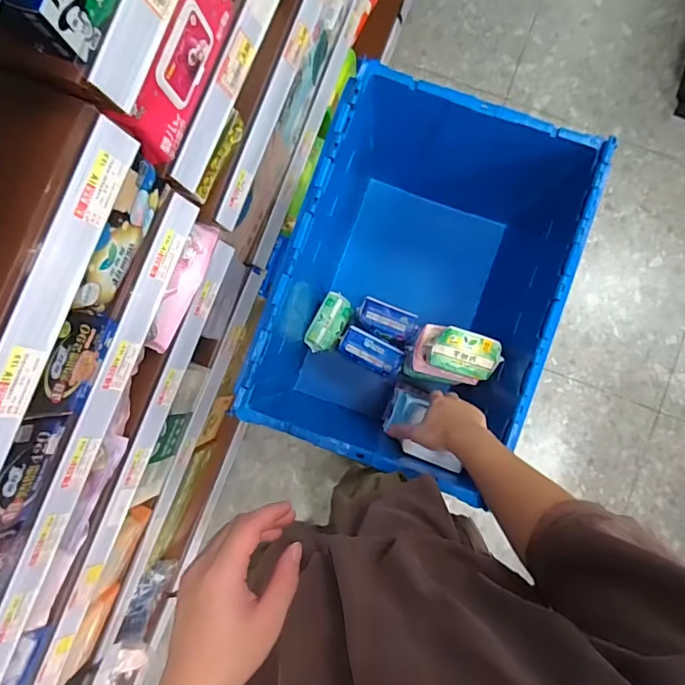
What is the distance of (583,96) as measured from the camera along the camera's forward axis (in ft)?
5.354

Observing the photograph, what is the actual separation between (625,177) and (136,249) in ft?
5.484

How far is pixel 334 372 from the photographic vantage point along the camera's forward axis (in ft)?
3.537

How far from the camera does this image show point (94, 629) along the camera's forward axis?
98.1 cm

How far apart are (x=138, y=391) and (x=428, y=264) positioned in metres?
0.706

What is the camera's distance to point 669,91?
166.2 cm

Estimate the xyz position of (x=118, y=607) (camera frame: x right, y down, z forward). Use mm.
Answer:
(-503, 596, 1042)

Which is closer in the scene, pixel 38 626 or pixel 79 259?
pixel 79 259

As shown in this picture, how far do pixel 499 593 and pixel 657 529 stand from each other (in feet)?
5.262

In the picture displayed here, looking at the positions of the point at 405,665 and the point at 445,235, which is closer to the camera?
the point at 405,665

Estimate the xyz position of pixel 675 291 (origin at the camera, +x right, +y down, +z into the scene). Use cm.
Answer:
(116.5, -17.7, 162.5)

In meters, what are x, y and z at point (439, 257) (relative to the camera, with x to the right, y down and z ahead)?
(0.234, -0.204, 1.120)

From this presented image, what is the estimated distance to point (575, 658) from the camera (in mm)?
280

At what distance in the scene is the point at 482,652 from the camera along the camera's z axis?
29.7 centimetres

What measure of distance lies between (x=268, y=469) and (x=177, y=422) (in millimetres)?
692

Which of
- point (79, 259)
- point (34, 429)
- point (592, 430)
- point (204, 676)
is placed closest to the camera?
point (204, 676)

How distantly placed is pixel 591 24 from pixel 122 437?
1991 millimetres

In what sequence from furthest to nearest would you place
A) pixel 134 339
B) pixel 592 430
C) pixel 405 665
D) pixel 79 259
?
pixel 592 430 → pixel 134 339 → pixel 79 259 → pixel 405 665

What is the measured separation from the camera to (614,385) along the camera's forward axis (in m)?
1.602

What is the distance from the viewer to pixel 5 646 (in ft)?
1.901

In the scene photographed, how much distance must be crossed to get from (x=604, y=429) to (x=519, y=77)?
1.280 meters

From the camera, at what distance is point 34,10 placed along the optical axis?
1.058 ft
